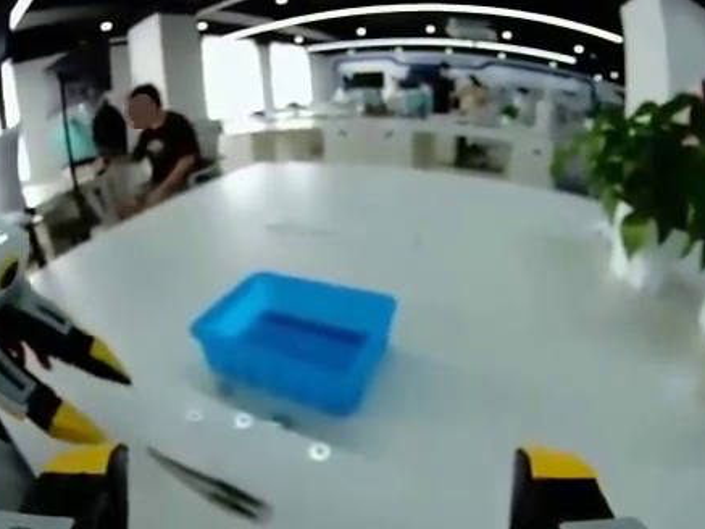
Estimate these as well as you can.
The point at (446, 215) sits 0.70 meters from the camera.
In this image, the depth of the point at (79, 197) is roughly 1.45 meters.
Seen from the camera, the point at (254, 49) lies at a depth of 4.74 meters.
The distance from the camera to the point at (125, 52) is 3.14 meters.
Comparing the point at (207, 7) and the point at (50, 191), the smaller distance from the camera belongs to the point at (50, 191).
